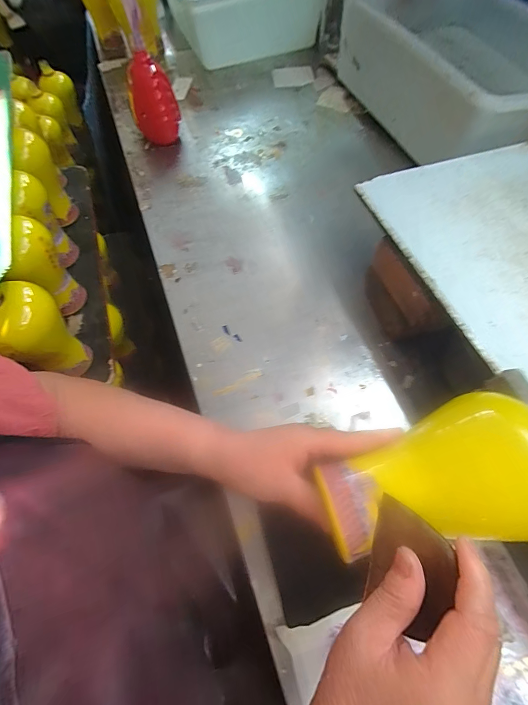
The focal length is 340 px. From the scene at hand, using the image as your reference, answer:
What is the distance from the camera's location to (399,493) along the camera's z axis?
23.5cm

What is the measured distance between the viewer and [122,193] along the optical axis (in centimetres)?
134.3

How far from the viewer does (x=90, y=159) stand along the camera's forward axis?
1.194 metres

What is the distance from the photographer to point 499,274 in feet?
1.255

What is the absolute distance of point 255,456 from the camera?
27.8cm

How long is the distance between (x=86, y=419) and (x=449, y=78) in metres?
0.686

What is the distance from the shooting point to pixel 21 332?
16.81 inches

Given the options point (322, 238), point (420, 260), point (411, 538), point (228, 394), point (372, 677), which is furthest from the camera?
point (322, 238)

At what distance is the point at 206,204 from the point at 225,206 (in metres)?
0.037

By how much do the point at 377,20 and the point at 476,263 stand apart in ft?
1.976

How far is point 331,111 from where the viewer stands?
0.790 metres

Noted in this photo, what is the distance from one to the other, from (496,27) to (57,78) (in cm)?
116.3

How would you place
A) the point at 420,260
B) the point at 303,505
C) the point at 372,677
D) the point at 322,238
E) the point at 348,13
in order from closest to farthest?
the point at 372,677 < the point at 303,505 < the point at 420,260 < the point at 322,238 < the point at 348,13

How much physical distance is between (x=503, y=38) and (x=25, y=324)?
1080mm

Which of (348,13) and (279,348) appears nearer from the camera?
(279,348)

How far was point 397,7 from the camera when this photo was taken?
0.696 meters

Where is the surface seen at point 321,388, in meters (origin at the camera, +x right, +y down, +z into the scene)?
(0.079, 0.048, 0.457)

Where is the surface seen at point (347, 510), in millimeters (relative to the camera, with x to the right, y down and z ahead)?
(59, 112, 237)

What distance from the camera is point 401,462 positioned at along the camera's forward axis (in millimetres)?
244

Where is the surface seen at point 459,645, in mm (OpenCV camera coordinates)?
(99, 149, 170)

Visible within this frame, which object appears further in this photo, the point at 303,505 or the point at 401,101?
the point at 401,101

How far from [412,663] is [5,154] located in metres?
0.711
